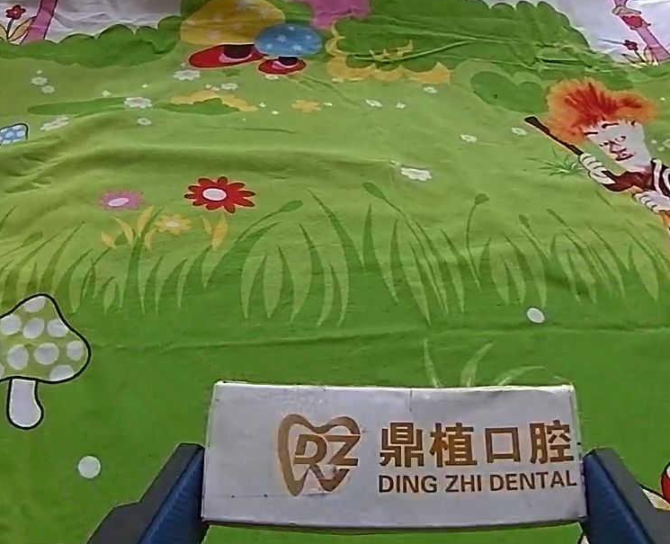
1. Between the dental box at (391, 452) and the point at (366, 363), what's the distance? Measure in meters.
0.144 m
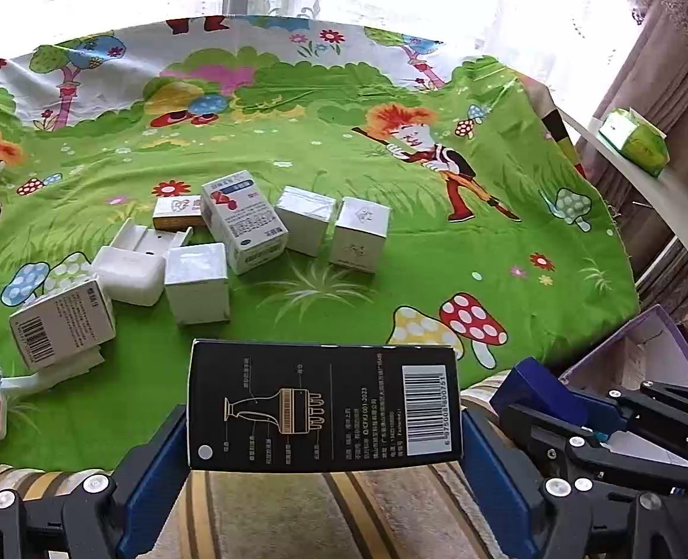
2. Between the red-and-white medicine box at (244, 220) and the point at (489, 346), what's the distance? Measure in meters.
0.214 m
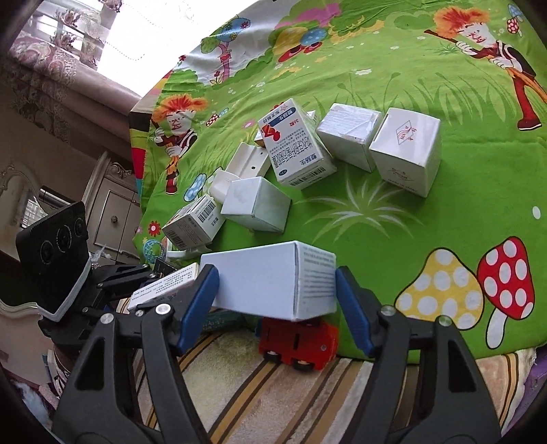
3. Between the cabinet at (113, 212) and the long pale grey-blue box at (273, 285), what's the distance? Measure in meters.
0.786 m
